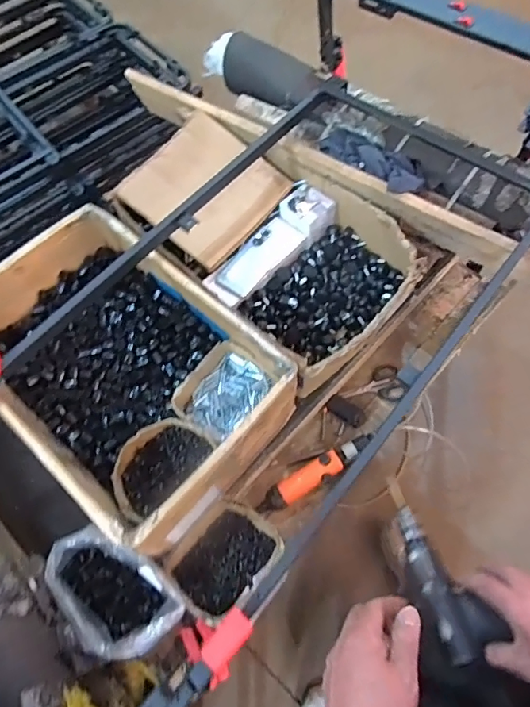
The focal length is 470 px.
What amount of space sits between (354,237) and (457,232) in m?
0.200

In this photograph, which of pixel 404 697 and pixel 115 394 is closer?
pixel 404 697

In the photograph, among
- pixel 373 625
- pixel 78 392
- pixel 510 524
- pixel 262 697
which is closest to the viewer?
pixel 373 625

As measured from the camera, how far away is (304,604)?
1344 millimetres

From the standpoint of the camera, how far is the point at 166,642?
77.2cm

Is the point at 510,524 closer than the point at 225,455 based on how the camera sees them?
No

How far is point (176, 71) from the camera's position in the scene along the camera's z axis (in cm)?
150.3

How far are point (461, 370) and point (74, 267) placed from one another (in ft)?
4.093

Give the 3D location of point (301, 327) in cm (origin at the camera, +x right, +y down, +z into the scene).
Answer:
(7.0, -5.3, 89.7)

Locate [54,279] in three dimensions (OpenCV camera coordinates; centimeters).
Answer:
(-41.1, -14.7, 90.2)

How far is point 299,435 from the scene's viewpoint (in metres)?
0.870

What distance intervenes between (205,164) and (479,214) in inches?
20.68

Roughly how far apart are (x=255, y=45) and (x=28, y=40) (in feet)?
4.825

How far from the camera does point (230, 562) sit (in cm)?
75.2

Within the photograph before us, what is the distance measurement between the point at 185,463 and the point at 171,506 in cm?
12.8

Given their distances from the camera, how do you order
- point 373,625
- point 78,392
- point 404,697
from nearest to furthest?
point 404,697 → point 373,625 → point 78,392

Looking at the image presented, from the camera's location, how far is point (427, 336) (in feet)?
3.098

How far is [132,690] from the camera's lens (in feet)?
2.397

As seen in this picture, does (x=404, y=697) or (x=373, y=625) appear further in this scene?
(x=373, y=625)

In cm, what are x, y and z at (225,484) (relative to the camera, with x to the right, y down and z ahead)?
(-6.4, 20.9, 77.3)

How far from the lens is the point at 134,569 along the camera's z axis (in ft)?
2.365

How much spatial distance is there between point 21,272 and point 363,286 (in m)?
0.641

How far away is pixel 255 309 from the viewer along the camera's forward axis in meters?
0.880
